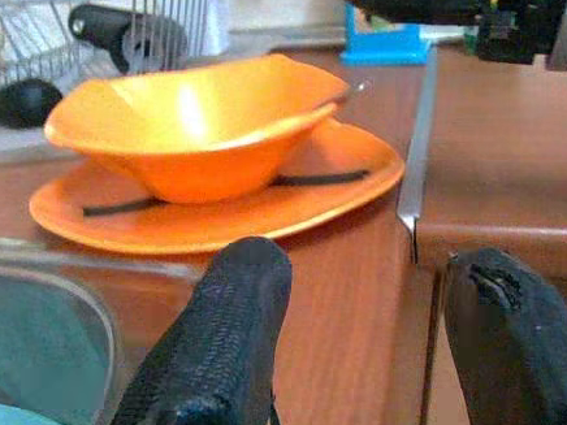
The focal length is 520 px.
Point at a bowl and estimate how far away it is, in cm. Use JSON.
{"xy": [226, 118], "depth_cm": 41.5}
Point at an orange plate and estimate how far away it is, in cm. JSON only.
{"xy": [278, 209], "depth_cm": 32.2}
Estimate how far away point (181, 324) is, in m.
0.070
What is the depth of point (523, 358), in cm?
6.8
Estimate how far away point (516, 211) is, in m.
0.318
